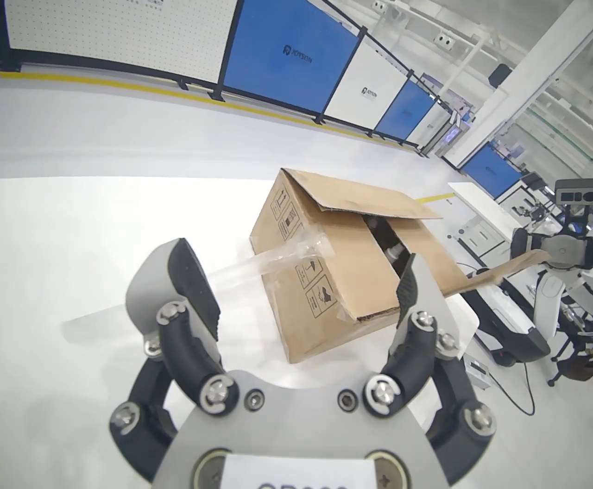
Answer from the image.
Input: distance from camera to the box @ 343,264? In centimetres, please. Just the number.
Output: 24.8
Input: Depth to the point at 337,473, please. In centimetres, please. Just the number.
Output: 4.9
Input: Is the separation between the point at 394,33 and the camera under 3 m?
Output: No
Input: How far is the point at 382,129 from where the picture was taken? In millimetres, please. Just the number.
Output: 4083
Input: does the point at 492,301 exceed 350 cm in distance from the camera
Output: No
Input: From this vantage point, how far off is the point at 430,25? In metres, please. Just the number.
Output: 5.118
